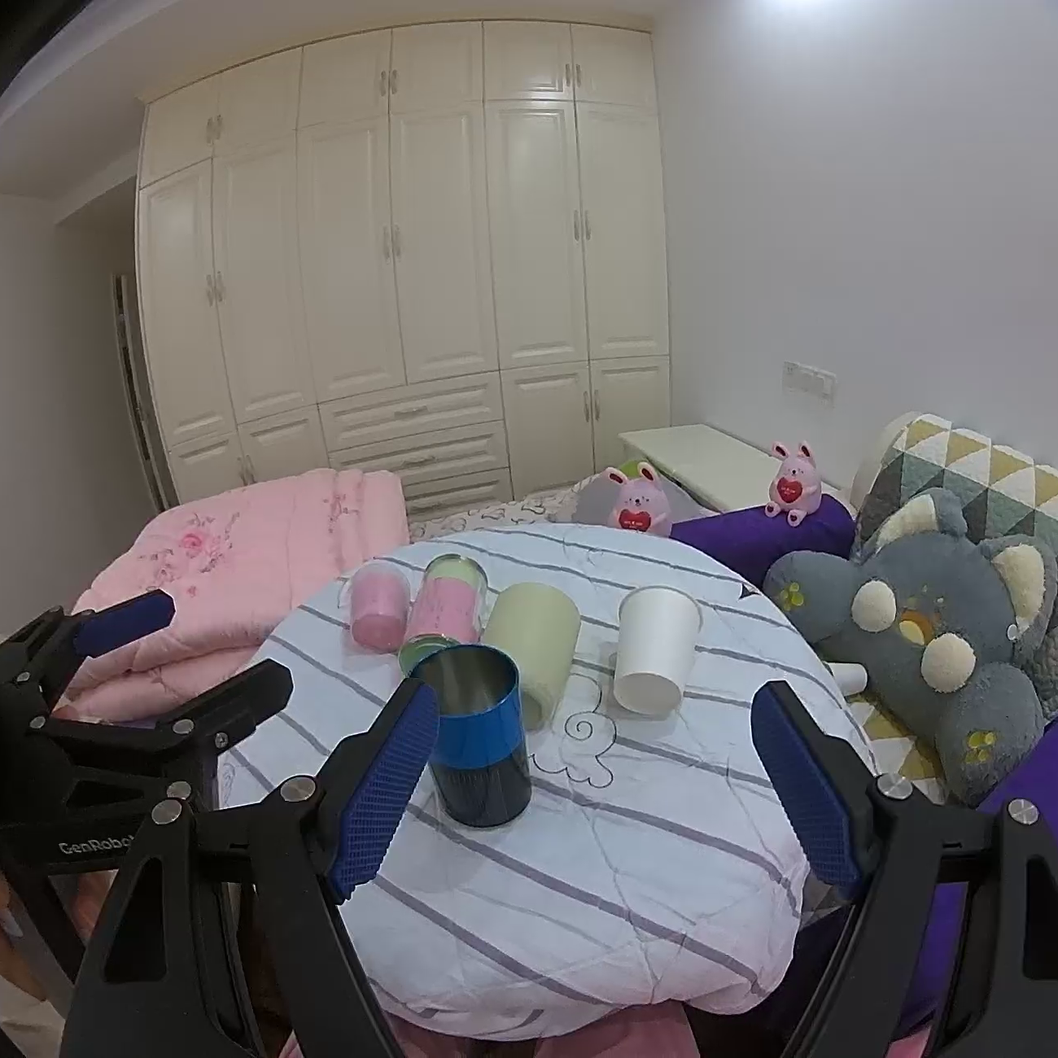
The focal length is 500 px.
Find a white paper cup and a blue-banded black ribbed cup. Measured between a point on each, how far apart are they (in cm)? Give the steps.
White paper cup: pixel (657, 618), depth ≈ 38.6 cm
Blue-banded black ribbed cup: pixel (477, 762), depth ≈ 25.7 cm
Offset across the image ≈ 13.2 cm
Depth offset = 38.6 − 25.7 = 12.9 cm
Total distance = √(offset across the image² + depth offset²) = √(13.2² + 12.9²) = 18.5 cm
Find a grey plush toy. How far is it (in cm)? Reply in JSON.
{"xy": [942, 615], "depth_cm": 65.4}
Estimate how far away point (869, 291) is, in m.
1.03
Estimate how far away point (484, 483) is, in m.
2.19
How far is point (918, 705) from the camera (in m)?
0.66
